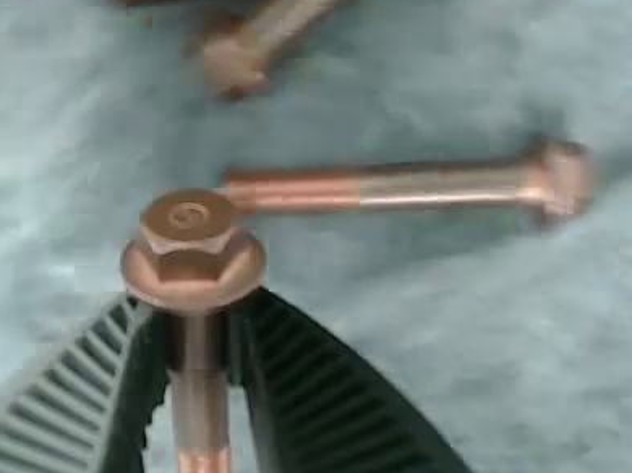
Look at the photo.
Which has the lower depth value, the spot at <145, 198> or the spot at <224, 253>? It looks like the spot at <224, 253> is nearer.
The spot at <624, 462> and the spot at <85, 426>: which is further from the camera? The spot at <624, 462> is the farther one.
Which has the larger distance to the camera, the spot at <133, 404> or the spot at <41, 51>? The spot at <41, 51> is the farther one.
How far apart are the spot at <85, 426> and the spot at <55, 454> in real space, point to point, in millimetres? Roughly 5 millimetres in a straight line.
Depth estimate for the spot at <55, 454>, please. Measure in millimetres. Its depth is about 86 millimetres.
